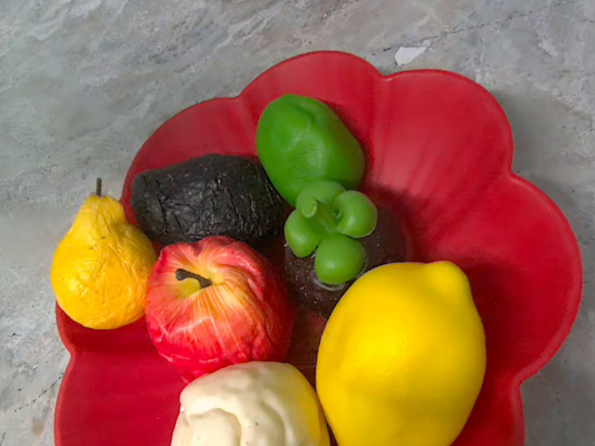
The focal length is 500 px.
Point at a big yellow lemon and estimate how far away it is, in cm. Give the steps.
Location: (401, 365)
Opposite edges: (315, 370), (485, 363)
Size in the image = sqrt((485 - 315)^2 + (370 - 363)^2) = 170 px
True size ≈ 6.5 cm
Depth = focal length * true size / size in the image = 500 * 6.5 / 170 = 19.1 cm
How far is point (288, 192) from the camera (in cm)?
26.3
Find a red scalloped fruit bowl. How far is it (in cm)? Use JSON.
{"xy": [454, 145], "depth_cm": 24.9}
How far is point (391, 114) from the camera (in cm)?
26.6
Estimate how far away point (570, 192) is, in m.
0.26
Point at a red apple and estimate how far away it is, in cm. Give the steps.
Location: (214, 304)
Opposite edges: (143, 320), (287, 289)
Size in the image = sqrt((287 - 143)^2 + (320 - 289)^2) = 147 px
True size ≈ 6.6 cm
Depth = focal length * true size / size in the image = 500 * 6.6 / 147 = 22.4 cm
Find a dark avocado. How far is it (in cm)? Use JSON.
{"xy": [203, 198], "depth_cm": 25.6}
